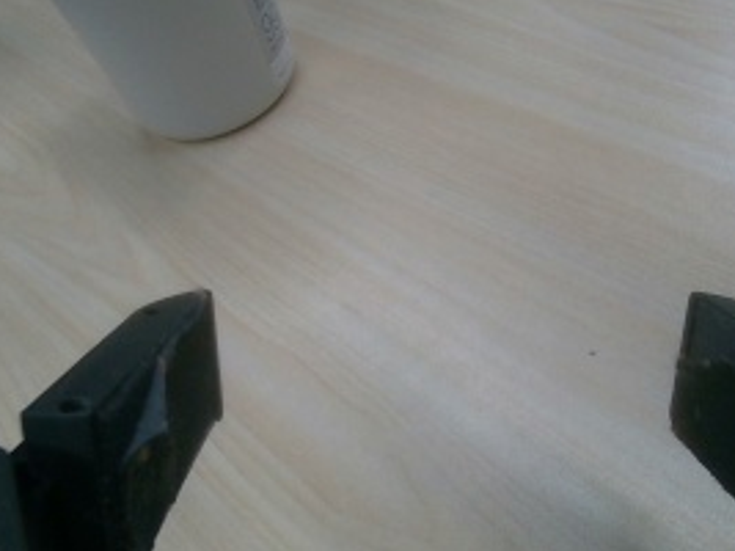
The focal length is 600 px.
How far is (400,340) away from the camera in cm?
16.9

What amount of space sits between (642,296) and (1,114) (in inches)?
11.60

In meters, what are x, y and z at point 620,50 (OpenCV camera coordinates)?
(0.095, -0.084, 0.222)

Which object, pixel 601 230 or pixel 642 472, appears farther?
pixel 601 230

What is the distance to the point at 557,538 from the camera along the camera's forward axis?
0.130 m

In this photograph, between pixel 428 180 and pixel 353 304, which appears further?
pixel 428 180

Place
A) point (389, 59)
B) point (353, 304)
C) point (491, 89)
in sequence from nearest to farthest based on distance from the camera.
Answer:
point (353, 304) < point (491, 89) < point (389, 59)

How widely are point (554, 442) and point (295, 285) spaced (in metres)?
0.090

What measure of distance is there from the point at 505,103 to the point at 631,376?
11.4cm

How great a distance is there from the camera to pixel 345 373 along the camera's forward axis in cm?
16.7

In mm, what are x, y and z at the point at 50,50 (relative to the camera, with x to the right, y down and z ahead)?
(-166, -118, 320)

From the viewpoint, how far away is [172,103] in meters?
0.226

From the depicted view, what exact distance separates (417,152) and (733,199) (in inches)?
3.98

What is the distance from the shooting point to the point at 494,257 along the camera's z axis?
0.584 ft

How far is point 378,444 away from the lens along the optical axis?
152 mm

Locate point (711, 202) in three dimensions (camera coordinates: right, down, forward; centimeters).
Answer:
(10.2, -2.2, 17.2)

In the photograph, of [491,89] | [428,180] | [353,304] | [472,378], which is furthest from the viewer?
[491,89]

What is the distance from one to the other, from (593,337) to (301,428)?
81mm

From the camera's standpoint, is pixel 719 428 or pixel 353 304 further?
pixel 353 304

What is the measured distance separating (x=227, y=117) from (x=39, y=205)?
85 millimetres

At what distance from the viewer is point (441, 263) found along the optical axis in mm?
182

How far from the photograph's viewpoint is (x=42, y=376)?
192 millimetres

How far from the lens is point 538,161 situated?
19.7 centimetres
